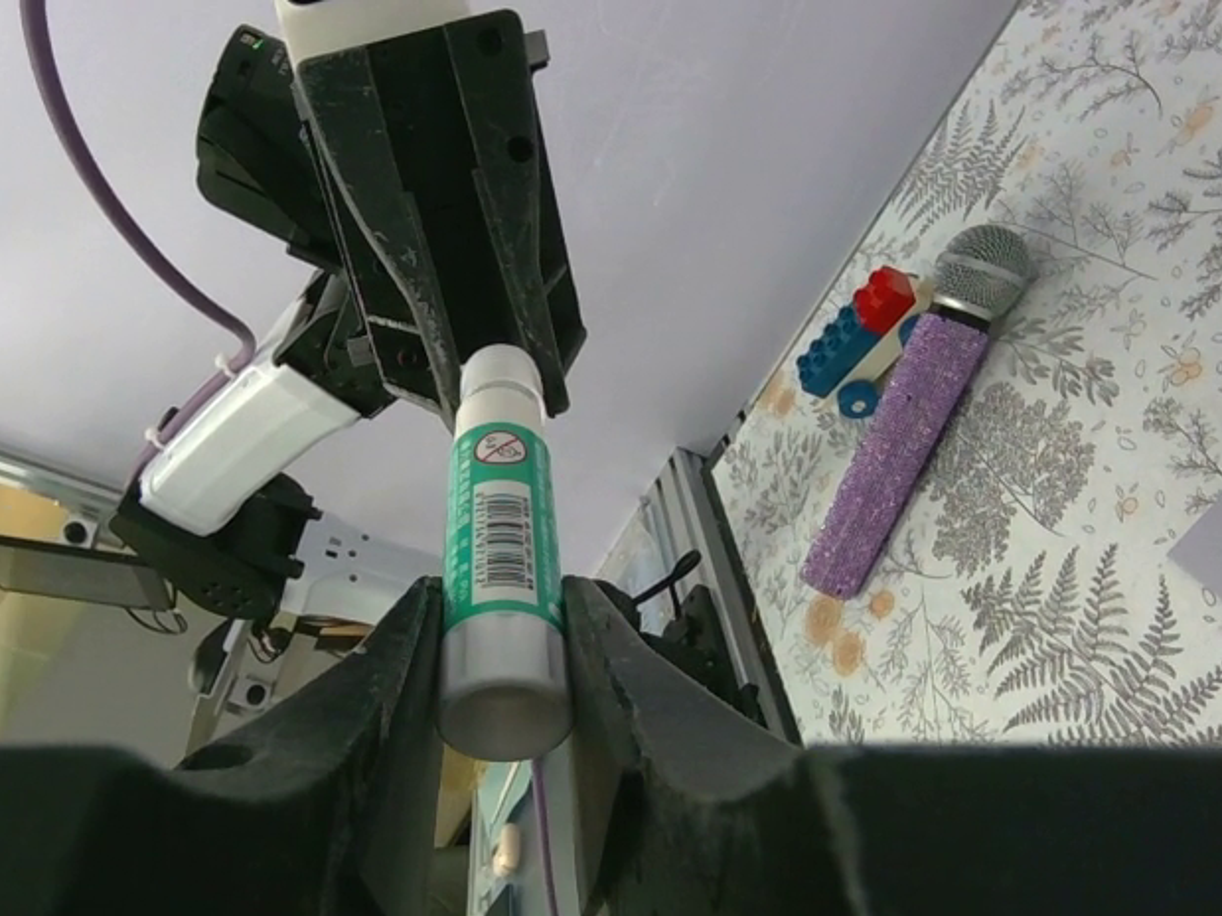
The span of the small glue stick at (504, 709) from edge to edge is 1.8cm.
Between the white cap at (498, 366) and the small glue stick at (504, 709), the one closer to the camera is the small glue stick.
